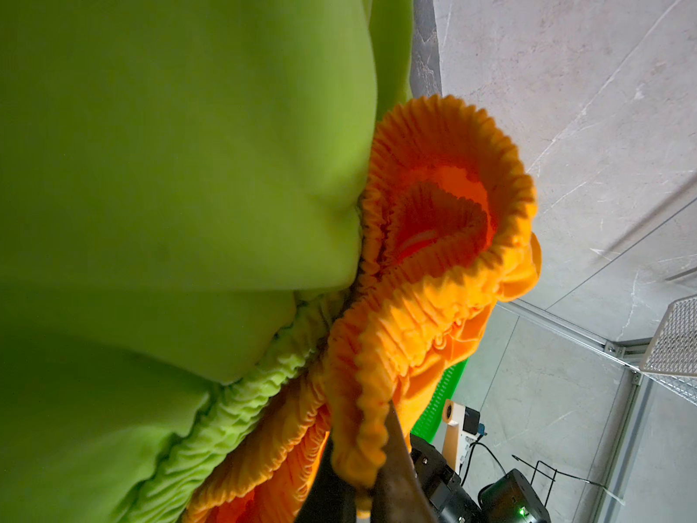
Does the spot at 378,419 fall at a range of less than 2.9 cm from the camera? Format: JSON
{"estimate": false}
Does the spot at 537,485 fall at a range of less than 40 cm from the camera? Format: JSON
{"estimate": false}
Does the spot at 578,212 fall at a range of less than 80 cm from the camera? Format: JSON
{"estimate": true}
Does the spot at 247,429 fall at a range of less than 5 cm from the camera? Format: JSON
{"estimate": false}
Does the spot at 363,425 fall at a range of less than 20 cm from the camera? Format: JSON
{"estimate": true}
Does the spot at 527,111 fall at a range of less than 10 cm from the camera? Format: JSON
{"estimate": false}
